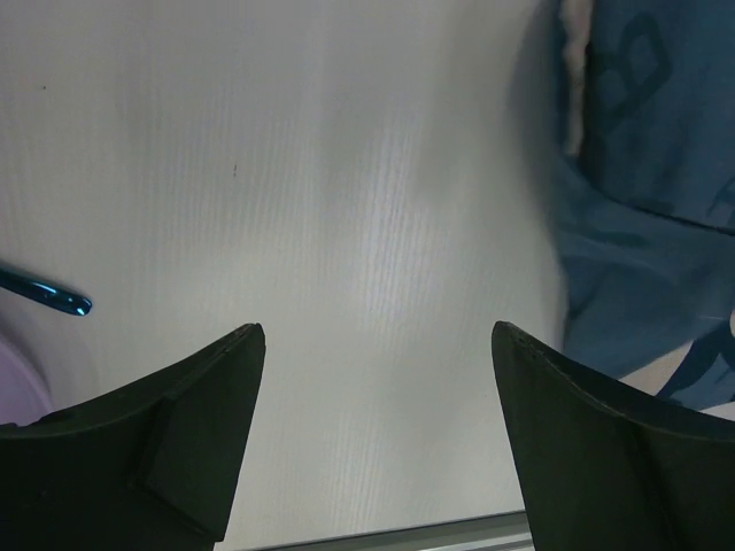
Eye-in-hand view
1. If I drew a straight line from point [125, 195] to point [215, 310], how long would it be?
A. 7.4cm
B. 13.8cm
A
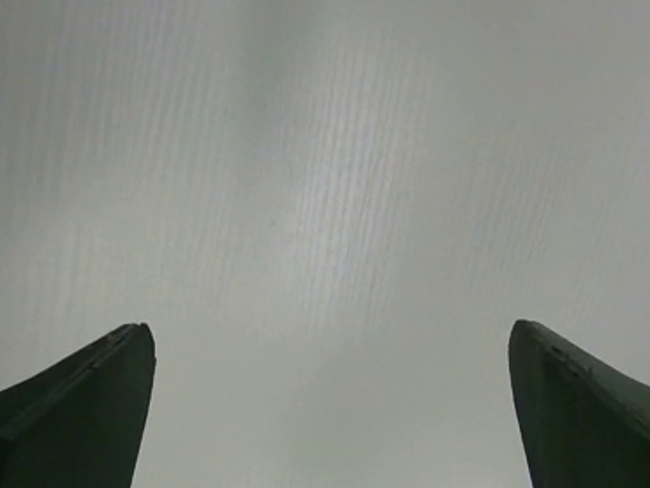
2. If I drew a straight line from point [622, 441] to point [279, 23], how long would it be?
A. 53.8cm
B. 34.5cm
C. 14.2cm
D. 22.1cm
D
